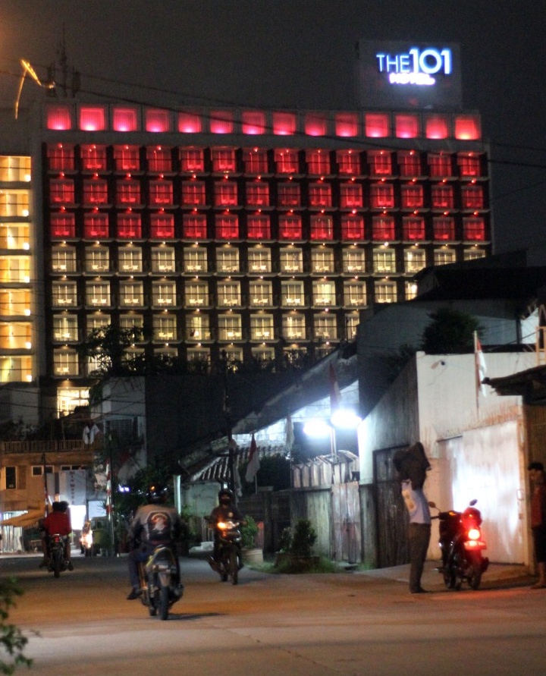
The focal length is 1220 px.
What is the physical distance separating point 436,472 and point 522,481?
476 centimetres

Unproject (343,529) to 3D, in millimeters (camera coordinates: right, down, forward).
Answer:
(1722, 4640, 29719)

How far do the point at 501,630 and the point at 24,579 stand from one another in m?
16.4

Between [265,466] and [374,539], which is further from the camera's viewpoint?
[265,466]

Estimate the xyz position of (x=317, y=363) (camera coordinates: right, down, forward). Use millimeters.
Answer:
(1760, 1023, 48562)

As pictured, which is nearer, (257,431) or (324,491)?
(324,491)

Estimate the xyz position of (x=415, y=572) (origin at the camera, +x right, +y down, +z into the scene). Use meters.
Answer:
(1.92, 3.15, 16.47)

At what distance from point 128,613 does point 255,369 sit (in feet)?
178

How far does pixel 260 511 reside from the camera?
39000 millimetres

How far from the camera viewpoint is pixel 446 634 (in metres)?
11.4

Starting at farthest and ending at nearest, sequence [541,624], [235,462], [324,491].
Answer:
[235,462]
[324,491]
[541,624]

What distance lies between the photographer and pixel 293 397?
49594mm

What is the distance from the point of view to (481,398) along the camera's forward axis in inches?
920

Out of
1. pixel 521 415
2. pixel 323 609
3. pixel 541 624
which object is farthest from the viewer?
pixel 521 415

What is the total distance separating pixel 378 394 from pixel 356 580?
2031cm

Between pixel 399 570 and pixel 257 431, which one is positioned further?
pixel 257 431

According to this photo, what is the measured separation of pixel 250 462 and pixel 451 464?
57.6 ft

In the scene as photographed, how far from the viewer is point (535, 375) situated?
16.4m

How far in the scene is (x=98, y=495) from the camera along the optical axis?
2940 inches

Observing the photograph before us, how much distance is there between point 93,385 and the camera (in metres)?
74.3

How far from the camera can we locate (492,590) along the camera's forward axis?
1641 cm

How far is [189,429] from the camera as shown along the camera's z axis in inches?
2569

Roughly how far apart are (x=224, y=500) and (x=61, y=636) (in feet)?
27.4
